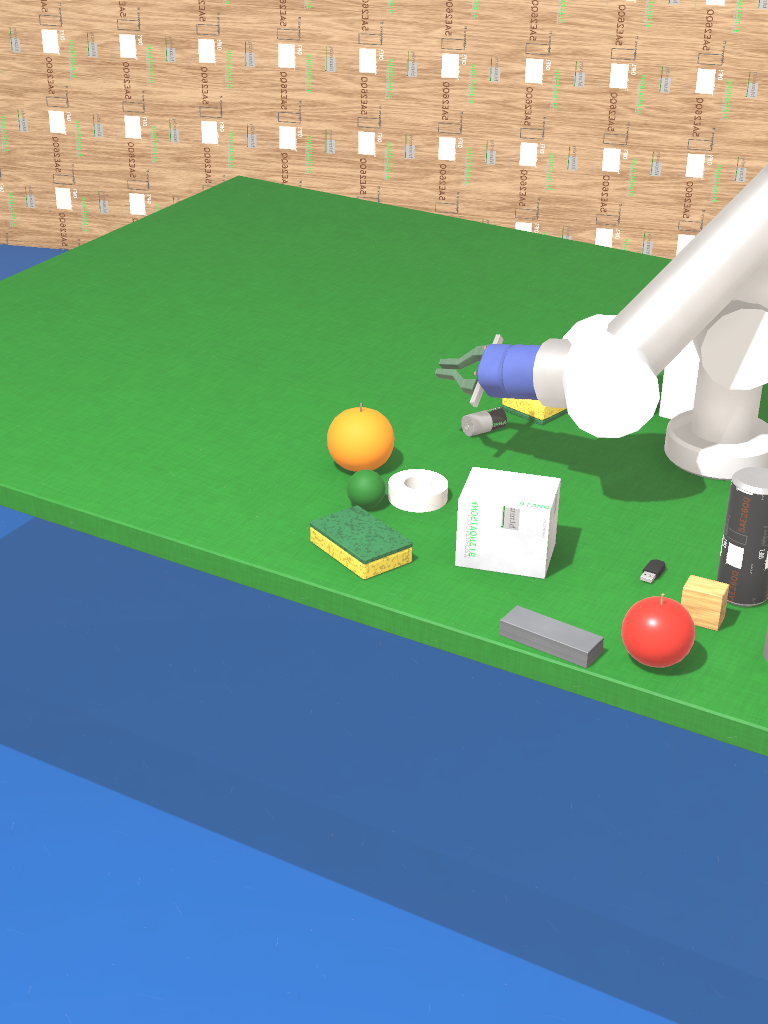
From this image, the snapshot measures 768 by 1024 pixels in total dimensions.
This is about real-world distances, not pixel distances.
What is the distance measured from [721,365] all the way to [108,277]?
100.5 centimetres

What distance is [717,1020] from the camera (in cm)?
196.0

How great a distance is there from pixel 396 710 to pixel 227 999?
2.180 feet

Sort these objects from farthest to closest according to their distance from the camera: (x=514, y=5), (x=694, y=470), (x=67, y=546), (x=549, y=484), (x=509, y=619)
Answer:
(x=514, y=5)
(x=67, y=546)
(x=694, y=470)
(x=549, y=484)
(x=509, y=619)

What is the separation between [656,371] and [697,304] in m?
0.081

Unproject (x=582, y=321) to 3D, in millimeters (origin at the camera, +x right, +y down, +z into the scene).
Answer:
(216, -207, 1667)

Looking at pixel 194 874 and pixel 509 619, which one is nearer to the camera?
pixel 509 619

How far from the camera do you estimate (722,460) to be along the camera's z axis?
1750 mm

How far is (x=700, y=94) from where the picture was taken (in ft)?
12.839

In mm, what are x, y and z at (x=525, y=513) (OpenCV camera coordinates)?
(142, 2, 1536)

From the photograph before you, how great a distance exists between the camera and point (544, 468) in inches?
70.17

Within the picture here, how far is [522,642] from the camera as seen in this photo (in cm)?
146.2

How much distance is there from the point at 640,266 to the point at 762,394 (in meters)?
0.479

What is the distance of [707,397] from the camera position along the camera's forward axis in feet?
5.759

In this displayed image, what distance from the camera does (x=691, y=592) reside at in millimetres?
1482

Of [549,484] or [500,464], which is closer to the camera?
[549,484]

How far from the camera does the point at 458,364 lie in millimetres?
1754
